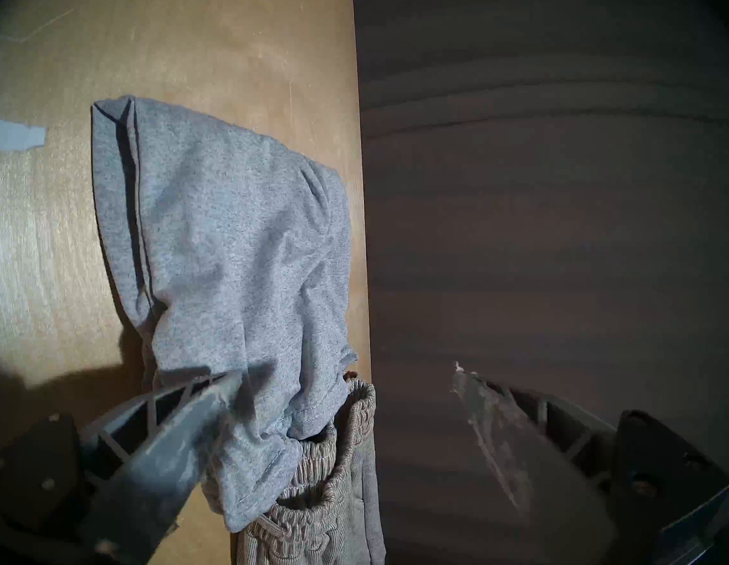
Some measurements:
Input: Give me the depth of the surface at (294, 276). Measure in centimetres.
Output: Roughly 21.6 cm.
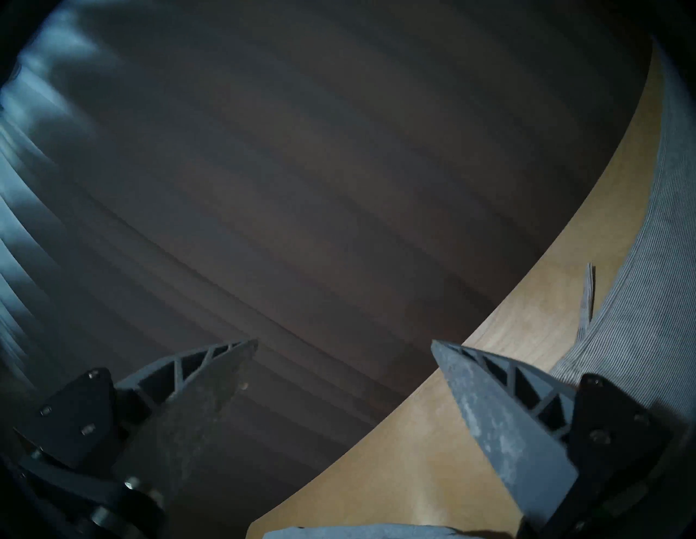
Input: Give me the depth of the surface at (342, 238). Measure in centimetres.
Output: Roughly 76.8 cm.
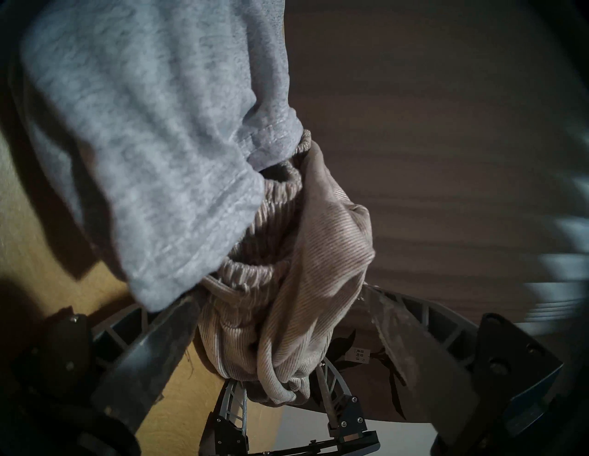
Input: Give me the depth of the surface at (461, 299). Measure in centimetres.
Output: Roughly 108.2 cm.
